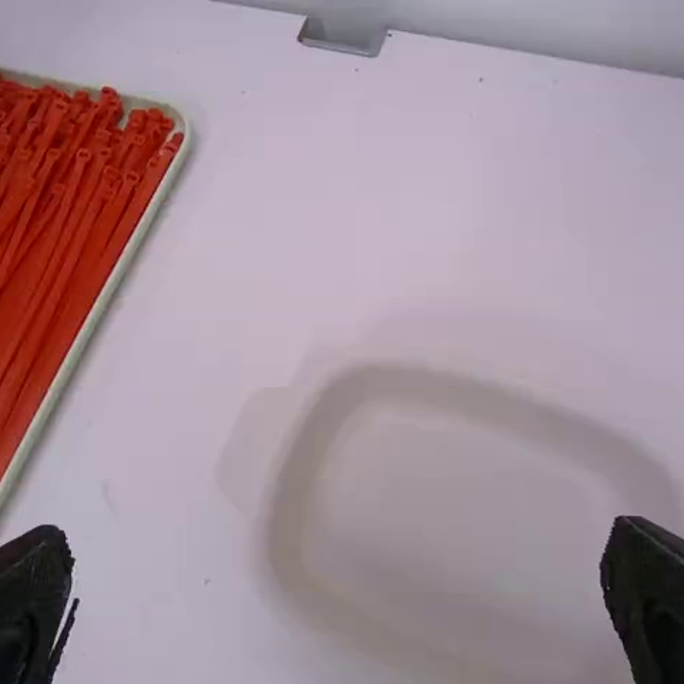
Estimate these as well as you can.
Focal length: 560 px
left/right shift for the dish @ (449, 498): 0.058 m to the right.
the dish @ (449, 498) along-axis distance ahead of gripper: 0.156 m.
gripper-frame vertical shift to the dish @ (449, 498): 0.123 m down.
